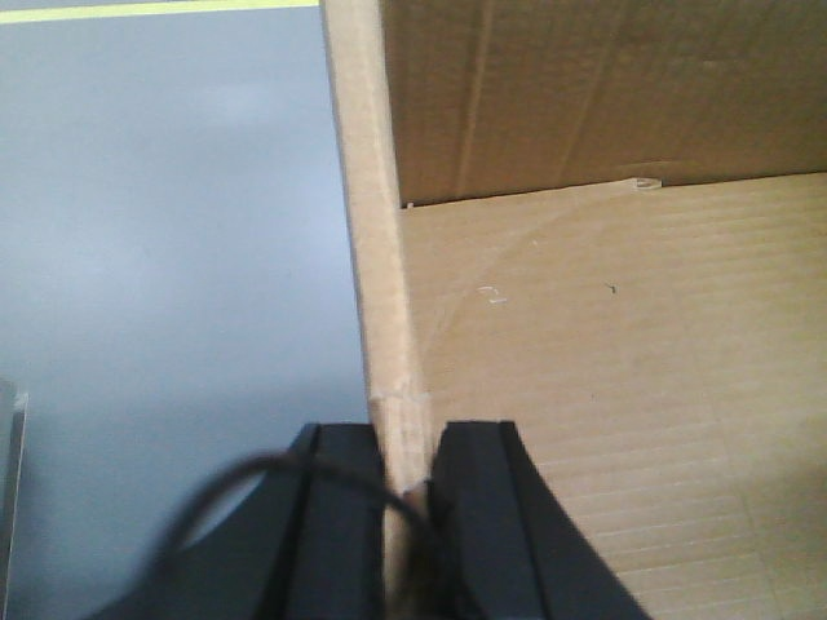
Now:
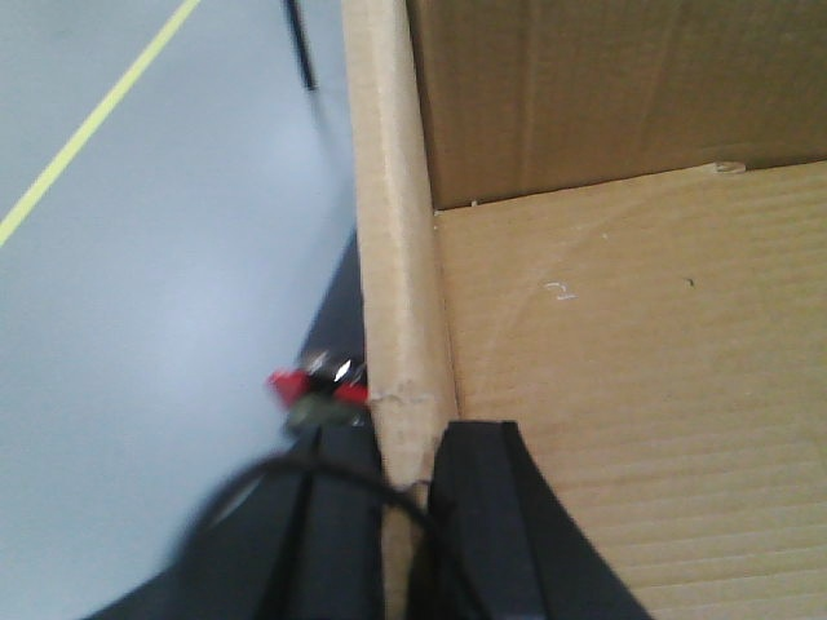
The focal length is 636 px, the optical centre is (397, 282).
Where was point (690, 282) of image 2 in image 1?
[612, 289]
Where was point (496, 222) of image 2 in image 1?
[434, 229]
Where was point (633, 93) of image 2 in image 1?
[572, 112]
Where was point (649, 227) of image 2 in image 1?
[577, 240]
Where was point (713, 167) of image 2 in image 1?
[633, 182]
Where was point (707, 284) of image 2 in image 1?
[629, 296]
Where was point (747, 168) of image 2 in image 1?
[663, 185]
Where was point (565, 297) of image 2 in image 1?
[499, 305]
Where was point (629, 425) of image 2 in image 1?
[559, 429]
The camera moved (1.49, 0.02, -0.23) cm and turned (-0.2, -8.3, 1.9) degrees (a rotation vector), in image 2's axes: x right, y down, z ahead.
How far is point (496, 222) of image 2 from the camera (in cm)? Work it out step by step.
In image 1: (434, 229)
Lens distortion: small
With the camera's turn undone = (434, 229) rotated by (0.2, 8.3, -1.9) degrees = (526, 223)
Parallax in x = 526 - 496 = 30 px
Pixels from centre = 526 - 397 = 129 px
Depth = (focal length * move right - pixels from centre * move ahead) / parallax = (636 * 1.49 - 129 * (-0.23)) / 30 = (947.64 - (-29.67)) / 30 = 977.31 / 30 = 32.6 cm
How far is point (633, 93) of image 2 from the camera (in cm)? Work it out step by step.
In image 1: (572, 112)
Lens distortion: small
With the camera's turn undone = (572, 112) rotated by (0.2, 8.3, -1.9) degrees = (670, 93)
Parallax in x = 670 - 633 = 37 px
Pixels from centre = 670 - 397 = 273 px
Depth = (focal length * move right - pixels from centre * move ahead) / parallax = (636 * 1.49 - 273 * (-0.23)) / 37 = (947.64 - (-62.79)) / 37 = 1010.43 / 37 = 27.3 cm
